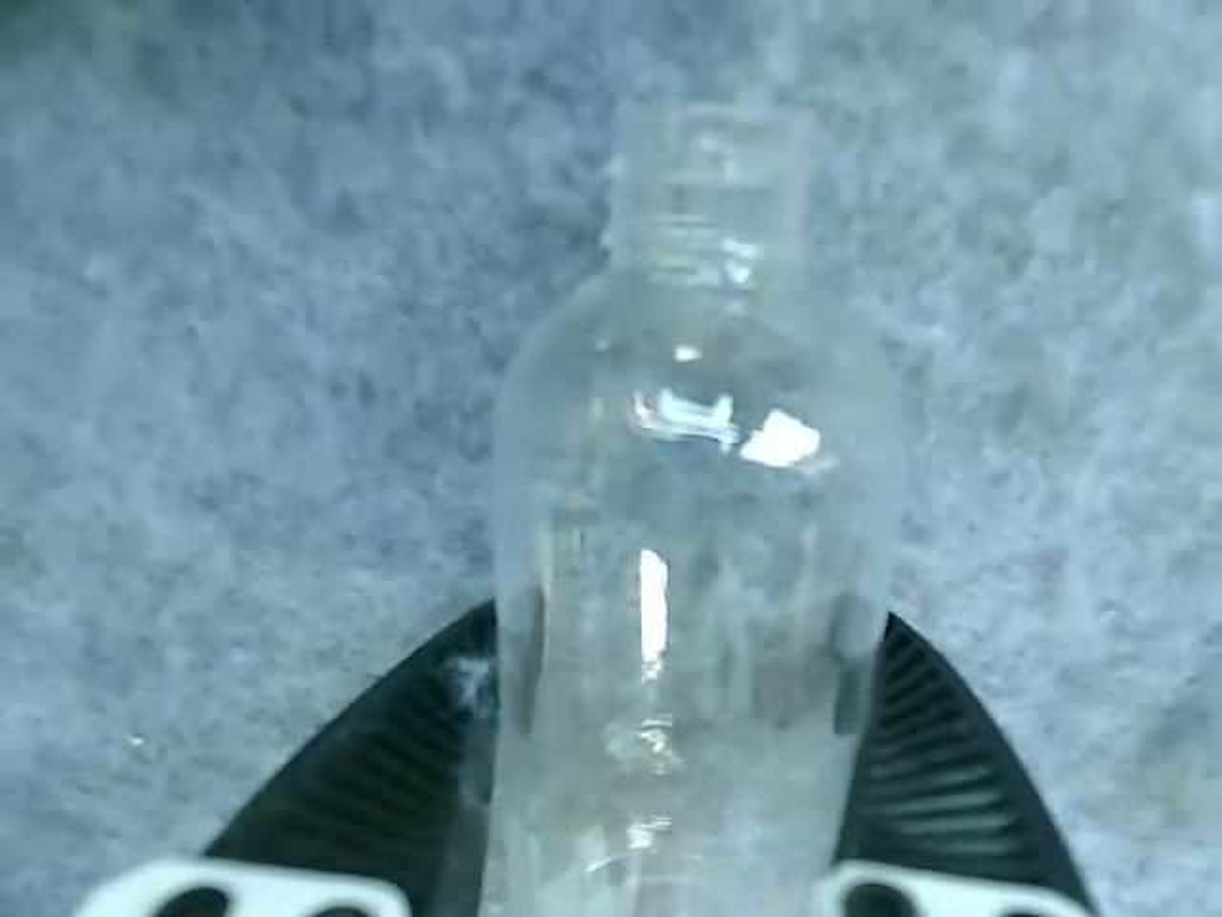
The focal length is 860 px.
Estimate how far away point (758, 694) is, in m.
0.11
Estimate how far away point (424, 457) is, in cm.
11.2
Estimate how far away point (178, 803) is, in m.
0.14
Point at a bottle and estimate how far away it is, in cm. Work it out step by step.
Pixel: (697, 472)
Endpoints: (495, 510), (900, 510)
Span in the image = 900 - 495 = 405 px
Real span ~ 5.1 cm
Depth = focal length * real span / span in the image = 860 * 5.1 / 405 = 10.8 cm
